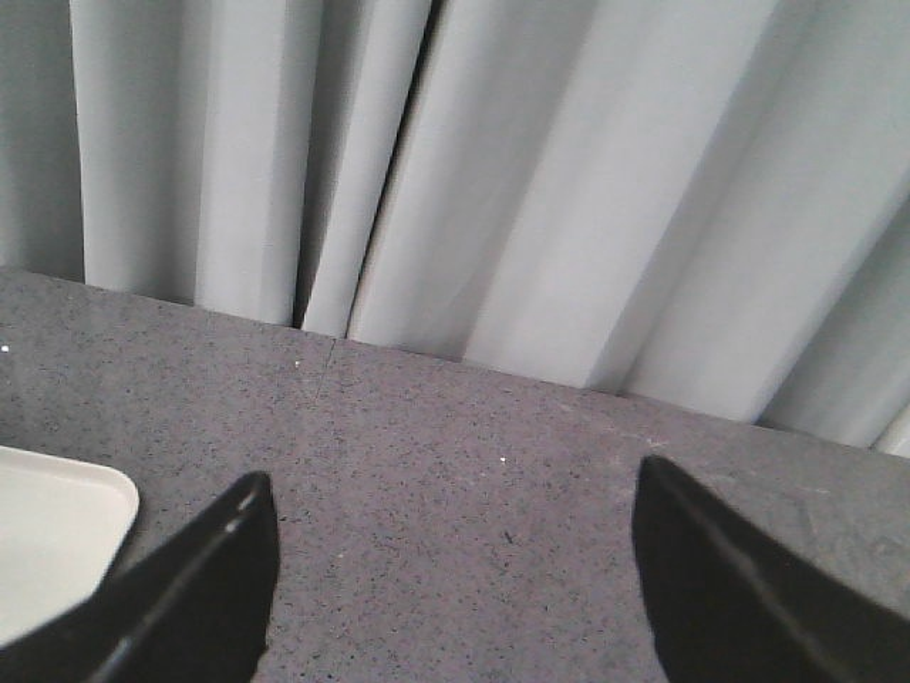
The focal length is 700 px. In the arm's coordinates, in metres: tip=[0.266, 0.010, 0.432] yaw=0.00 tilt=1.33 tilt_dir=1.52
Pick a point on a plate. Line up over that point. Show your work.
Plate: at (50, 527)
Spot straight below the gripper: below the picture
Error right in the picture: about -0.205 m
Error up in the picture: about 0.210 m
Picture right, in the arm's axes = (cos(yaw), sin(yaw)) = (cos(0.00), sin(0.00)) = (1.000, 0.000)
Picture up, in the arm's axes = (-sin(yaw), cos(yaw)) = (0.000, 1.000)
Move = error right * picture right + error up * picture up = -0.205 * (1.000, 0.000) + 0.210 * (0.000, 1.000) = (-0.205, 0.210) m
Target = tip + move = (0.266, 0.010) + (-0.205, 0.210) = (0.061, 0.220) m
Distance to move = sqrt((-0.205)^2 + 0.210^2) = 0.293 m
Lined up before moving (within 0.02 m)? 0.293 >= 0.02, so no
